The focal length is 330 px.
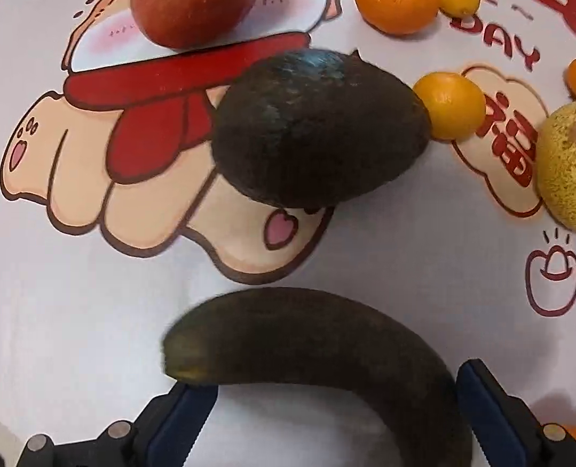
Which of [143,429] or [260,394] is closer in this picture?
[143,429]

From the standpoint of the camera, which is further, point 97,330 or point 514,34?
point 514,34

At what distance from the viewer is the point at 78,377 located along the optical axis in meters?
0.124

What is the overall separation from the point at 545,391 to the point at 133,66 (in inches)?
11.05

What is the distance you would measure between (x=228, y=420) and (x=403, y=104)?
13.9 centimetres

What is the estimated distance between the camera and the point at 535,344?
121mm

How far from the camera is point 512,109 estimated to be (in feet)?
0.467

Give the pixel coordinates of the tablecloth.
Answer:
(42, 319)

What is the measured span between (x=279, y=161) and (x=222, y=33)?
3.78 inches

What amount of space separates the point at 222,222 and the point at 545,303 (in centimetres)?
15.9

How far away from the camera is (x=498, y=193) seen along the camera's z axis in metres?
0.134

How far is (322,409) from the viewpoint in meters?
0.120

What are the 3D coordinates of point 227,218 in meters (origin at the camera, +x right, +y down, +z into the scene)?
(-0.025, -0.007, 0.134)

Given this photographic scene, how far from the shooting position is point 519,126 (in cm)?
14.1

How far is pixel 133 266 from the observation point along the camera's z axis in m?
0.132

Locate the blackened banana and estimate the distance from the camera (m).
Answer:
[336,361], 0.097 m

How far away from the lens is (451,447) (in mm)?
90

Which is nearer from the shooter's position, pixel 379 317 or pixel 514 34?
pixel 379 317

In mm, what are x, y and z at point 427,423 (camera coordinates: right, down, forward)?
(47, 65, 92)
